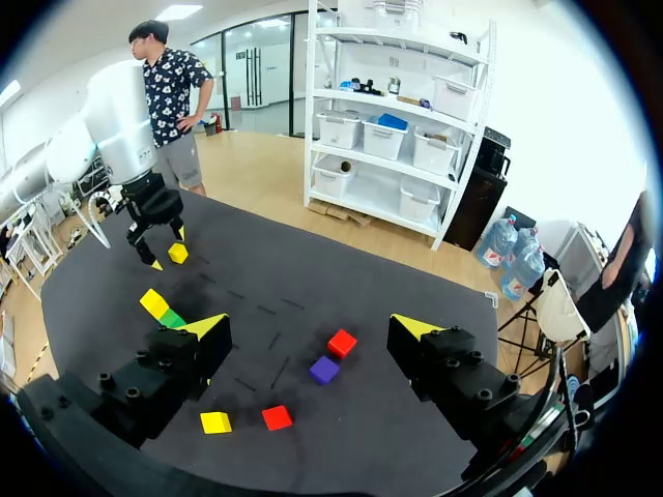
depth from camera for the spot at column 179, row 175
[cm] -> Approx. 110.3 centimeters.
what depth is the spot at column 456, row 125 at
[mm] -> Approx. 940 millimeters.
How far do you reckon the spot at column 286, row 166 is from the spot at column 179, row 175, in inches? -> Approx. 56.5 inches.
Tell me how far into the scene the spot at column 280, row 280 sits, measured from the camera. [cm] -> Approx. 40.4 centimeters.
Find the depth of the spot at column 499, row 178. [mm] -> Approx. 1066 millimeters.
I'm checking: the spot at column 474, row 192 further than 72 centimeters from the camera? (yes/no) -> Yes.
